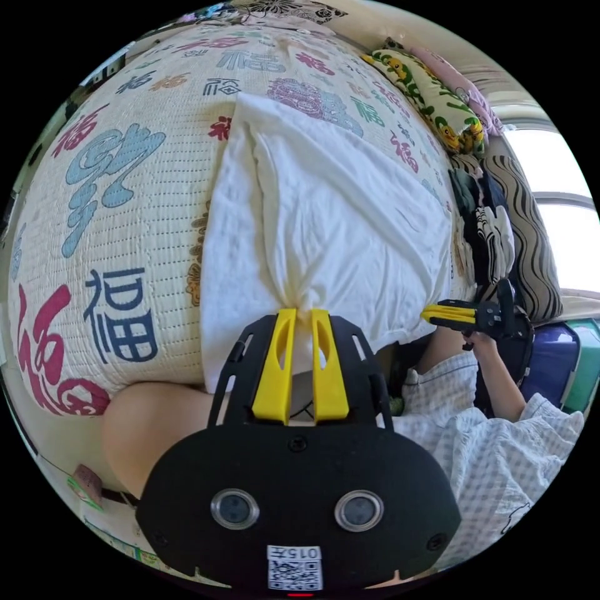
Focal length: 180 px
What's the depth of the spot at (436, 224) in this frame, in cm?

About 36.3 centimetres.

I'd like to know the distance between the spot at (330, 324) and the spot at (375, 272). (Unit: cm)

Somewhere around 18.1 centimetres.

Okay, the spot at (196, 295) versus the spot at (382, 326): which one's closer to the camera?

Looks like the spot at (196, 295).

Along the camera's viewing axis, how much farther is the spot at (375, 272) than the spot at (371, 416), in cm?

The spot at (375, 272) is farther by 19.3 centimetres.

